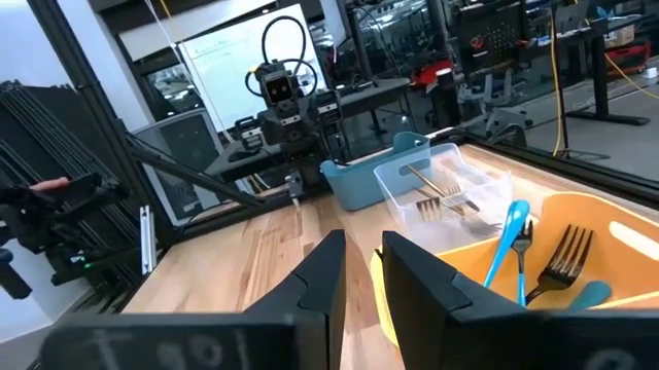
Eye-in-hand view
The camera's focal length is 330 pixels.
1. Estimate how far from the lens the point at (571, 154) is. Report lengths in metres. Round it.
From where the picture was taken, the point at (571, 154) is about 2.35 m away.
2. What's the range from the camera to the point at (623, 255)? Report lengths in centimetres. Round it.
The depth of the point at (623, 255) is 26 cm.
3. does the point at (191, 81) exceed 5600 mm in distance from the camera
no
